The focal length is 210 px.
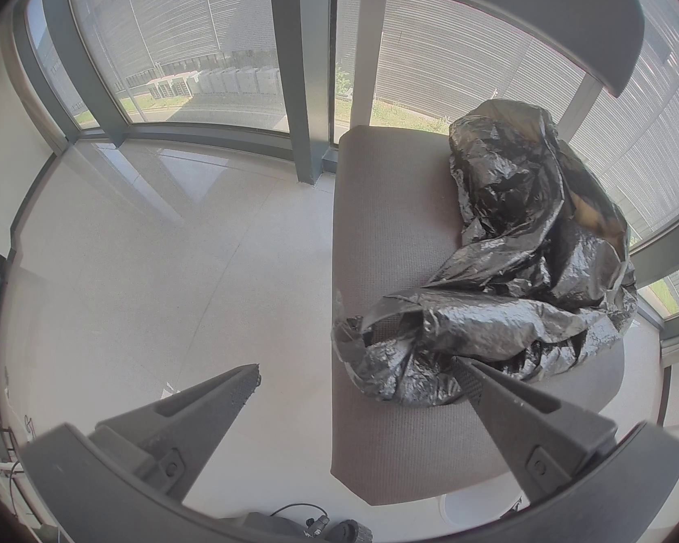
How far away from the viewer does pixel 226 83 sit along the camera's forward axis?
0.543 meters

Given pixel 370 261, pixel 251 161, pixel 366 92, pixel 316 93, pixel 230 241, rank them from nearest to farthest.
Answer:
pixel 370 261 → pixel 366 92 → pixel 316 93 → pixel 230 241 → pixel 251 161

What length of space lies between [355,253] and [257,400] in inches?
21.38

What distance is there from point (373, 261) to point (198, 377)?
0.634 metres

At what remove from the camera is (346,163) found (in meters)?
0.205

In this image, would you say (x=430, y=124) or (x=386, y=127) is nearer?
(x=386, y=127)

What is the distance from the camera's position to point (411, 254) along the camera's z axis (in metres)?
0.157

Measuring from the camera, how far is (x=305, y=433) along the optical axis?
47.0cm

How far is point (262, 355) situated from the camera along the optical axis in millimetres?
534

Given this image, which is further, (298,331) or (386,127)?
(298,331)

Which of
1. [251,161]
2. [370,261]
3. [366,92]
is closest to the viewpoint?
[370,261]

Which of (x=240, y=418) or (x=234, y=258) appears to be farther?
(x=234, y=258)

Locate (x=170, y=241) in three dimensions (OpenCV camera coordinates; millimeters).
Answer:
(-608, -98, 631)

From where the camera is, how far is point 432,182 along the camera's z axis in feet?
0.602

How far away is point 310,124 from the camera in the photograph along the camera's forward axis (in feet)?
1.589

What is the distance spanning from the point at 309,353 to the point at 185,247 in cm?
54.4

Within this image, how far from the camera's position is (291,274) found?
61.3cm

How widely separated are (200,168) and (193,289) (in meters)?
0.534

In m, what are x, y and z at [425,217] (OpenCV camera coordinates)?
(0.074, -0.046, 0.169)

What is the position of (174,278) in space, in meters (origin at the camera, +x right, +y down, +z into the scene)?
(-0.546, 0.030, 0.590)

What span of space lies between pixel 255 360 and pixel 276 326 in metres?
0.109

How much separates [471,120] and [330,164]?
24.04 inches

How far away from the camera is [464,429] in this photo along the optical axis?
0.113 m
